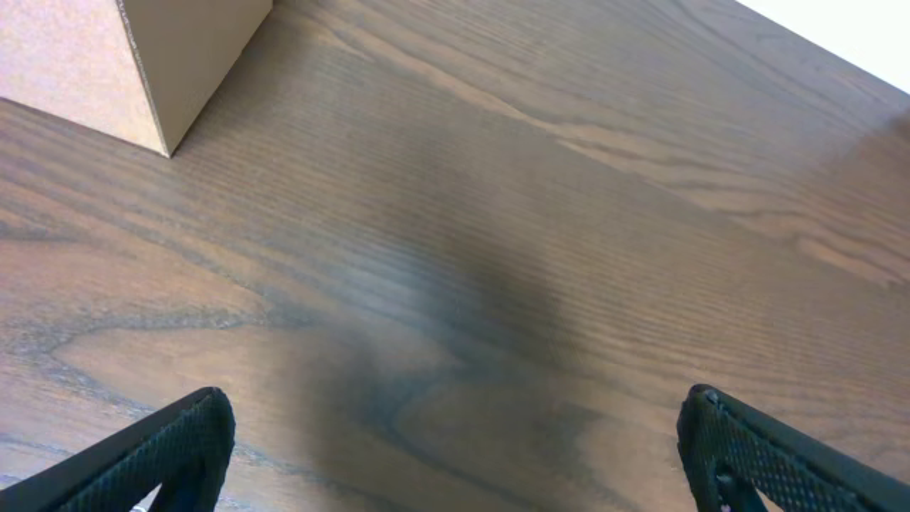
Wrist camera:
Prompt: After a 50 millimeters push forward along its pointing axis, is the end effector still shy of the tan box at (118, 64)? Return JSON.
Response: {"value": true}

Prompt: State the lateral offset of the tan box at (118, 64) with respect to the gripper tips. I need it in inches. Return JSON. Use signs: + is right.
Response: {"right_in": -5.3}

